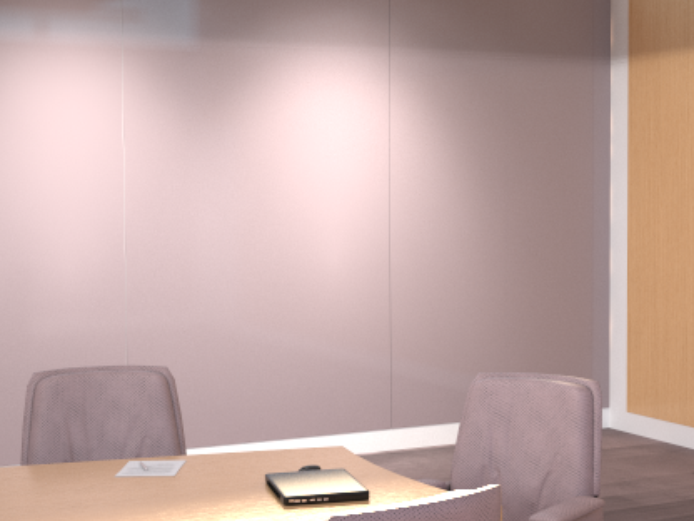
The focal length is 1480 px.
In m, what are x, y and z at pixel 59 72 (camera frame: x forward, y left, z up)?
(7.81, 1.47, 0.96)

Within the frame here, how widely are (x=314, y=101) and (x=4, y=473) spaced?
4365mm

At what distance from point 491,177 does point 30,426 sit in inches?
175

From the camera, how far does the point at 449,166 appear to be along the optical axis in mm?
8781

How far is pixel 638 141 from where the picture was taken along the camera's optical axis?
8974 millimetres

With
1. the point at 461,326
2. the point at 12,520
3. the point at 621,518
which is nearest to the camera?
the point at 12,520

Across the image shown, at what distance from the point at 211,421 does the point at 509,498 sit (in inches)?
147

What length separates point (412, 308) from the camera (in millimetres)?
8729

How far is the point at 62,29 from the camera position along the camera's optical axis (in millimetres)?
7810

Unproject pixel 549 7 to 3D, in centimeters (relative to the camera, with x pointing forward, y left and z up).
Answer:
(902, -124, 155)

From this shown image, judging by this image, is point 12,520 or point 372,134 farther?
point 372,134

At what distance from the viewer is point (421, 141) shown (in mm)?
8695

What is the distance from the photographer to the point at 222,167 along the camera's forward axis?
8.21m

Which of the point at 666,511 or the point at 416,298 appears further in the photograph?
the point at 416,298

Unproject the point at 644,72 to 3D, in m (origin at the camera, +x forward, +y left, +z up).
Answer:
(8.89, -1.81, 1.15)

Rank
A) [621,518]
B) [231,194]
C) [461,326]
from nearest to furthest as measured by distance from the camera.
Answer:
1. [621,518]
2. [231,194]
3. [461,326]

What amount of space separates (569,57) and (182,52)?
248cm

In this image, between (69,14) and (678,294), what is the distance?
149 inches

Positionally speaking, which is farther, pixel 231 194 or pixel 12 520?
pixel 231 194

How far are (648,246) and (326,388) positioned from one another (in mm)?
2149

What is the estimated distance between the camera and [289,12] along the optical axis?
27.3ft

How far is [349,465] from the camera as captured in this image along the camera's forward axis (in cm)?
440

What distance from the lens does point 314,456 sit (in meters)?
4.55
